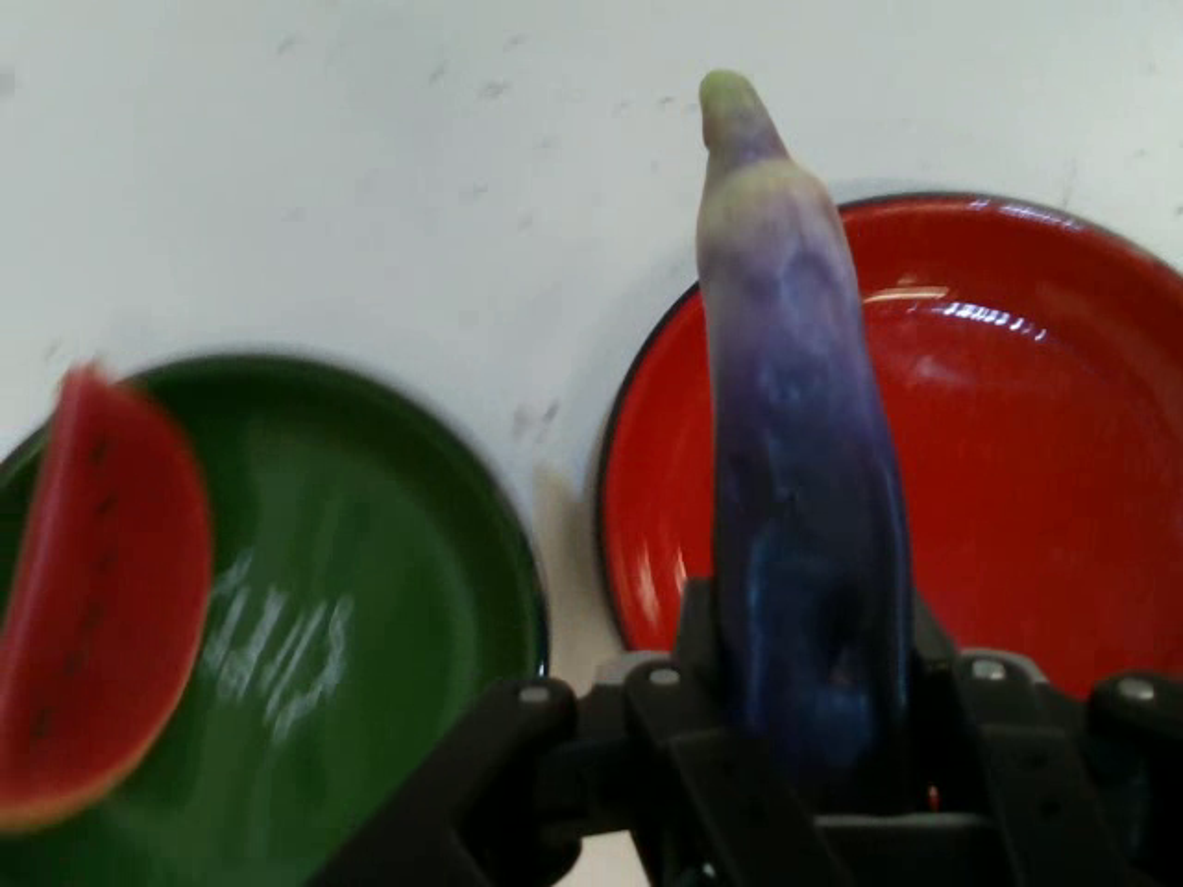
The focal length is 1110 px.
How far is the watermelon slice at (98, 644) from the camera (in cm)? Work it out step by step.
Real span ≈ 13.9 cm
Edges: (62, 819), (150, 399)
Span in the image = √((150 − 62)² + (819 − 399)²) = 429 px
Distance = focal length × real span ÷ span in the image = 1110 × 13.9 ÷ 429 = 36.0 cm
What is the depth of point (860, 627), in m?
0.144
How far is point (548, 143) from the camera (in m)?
0.462
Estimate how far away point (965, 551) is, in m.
0.404
